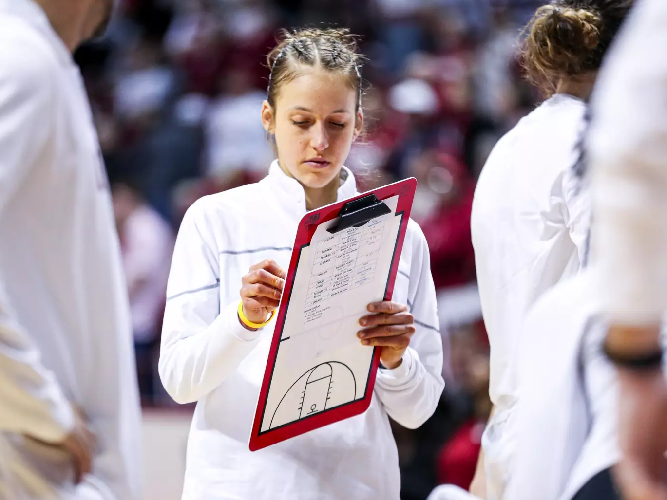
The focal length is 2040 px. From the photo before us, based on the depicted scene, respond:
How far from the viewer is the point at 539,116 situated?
467 cm

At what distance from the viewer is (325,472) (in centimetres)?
415

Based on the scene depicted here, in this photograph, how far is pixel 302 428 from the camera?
4.17 meters

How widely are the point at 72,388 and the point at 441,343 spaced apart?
1.81 metres

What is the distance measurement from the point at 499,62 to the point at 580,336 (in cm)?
1320

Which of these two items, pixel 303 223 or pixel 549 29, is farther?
pixel 549 29

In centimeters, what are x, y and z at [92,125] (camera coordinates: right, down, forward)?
(-37, -19, 312)

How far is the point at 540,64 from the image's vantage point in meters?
4.75

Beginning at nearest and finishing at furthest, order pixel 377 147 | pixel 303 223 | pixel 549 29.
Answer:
pixel 303 223, pixel 549 29, pixel 377 147

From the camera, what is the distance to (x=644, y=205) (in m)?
2.23

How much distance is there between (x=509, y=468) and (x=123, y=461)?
1.34 meters

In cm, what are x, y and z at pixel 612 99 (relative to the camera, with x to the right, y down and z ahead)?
(31, -17, 230)

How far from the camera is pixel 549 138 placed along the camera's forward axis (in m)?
4.55

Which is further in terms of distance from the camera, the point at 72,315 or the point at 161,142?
the point at 161,142

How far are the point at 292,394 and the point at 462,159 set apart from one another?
10.4m

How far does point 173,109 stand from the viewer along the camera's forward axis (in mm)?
17766

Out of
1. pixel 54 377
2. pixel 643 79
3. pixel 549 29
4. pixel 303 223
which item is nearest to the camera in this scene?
pixel 643 79

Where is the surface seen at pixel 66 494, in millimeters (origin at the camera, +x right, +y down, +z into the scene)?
(-375, 344, 2876)

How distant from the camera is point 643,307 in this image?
2.28m

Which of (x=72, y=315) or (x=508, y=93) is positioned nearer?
(x=72, y=315)

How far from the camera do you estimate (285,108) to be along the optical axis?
451cm

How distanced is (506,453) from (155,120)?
13.7 m

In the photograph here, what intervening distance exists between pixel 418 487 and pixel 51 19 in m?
6.11
